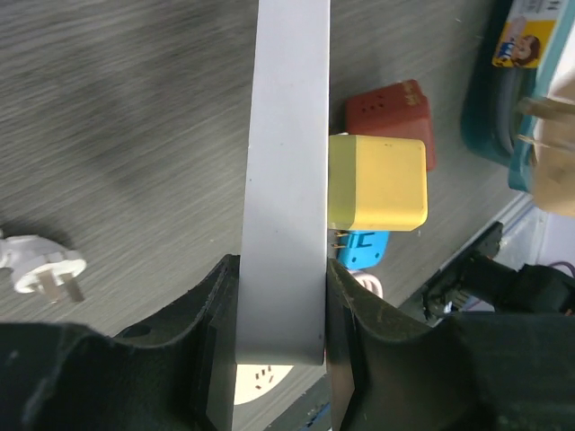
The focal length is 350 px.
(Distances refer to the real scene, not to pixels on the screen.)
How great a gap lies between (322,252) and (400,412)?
0.073 m

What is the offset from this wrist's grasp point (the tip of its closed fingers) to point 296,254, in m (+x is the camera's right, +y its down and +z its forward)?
(0.006, -0.005, -0.024)

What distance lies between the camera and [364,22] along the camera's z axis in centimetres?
27.4

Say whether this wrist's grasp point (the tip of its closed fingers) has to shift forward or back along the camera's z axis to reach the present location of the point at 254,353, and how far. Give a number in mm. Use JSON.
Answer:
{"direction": "back", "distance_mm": 32}

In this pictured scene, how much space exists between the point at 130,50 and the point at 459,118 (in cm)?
35.4

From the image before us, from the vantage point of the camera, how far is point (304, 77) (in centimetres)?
14.6

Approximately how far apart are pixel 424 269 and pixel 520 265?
385 mm

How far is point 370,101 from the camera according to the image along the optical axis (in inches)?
10.36

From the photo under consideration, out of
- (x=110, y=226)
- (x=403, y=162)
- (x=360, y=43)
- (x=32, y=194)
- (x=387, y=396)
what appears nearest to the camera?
(x=387, y=396)

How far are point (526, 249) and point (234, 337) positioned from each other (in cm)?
77.8

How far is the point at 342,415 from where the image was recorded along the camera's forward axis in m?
0.087

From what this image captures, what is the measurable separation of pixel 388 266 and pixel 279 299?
1.070 feet

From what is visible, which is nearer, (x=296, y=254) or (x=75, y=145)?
(x=296, y=254)

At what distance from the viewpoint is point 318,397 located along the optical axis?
0.432 meters

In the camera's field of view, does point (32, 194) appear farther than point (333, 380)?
Yes

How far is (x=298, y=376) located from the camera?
391mm

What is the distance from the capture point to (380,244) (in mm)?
366

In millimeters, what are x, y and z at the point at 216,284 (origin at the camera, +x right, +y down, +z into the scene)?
(-21, 20, 104)

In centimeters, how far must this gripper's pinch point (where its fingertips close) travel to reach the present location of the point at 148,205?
11.6

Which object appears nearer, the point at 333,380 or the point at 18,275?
the point at 333,380

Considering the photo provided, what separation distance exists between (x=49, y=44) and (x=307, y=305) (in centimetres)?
17.2

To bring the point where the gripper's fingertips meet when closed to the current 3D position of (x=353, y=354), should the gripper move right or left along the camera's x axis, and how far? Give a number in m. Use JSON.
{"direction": "right", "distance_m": 0.017}

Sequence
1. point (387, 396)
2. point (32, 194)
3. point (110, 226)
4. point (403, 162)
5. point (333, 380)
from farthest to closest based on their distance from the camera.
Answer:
point (110, 226) → point (32, 194) → point (403, 162) → point (333, 380) → point (387, 396)

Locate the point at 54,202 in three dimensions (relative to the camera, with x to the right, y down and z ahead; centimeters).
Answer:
(-12.8, -0.8, 19.1)

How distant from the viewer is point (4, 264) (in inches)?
6.75

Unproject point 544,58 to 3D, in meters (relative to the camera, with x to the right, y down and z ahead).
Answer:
(0.232, -0.143, 0.315)

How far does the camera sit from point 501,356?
0.107ft
